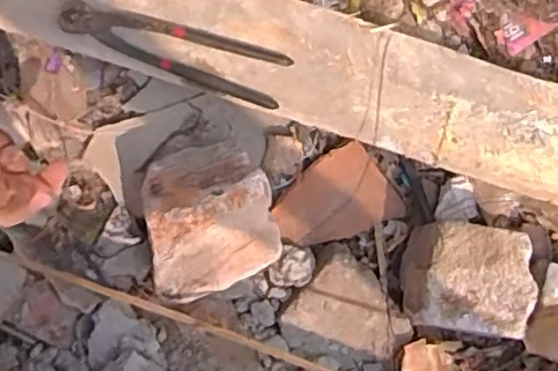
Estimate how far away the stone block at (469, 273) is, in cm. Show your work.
Edges: (400, 282), (536, 282)
Real size ≈ 13.3 cm
Size in pixels = 536 − 400 = 136 px
Focal length ≈ 690 px
Depth = focal length × real size ÷ size in pixels = 690 × 13.3 ÷ 136 = 67.5 cm
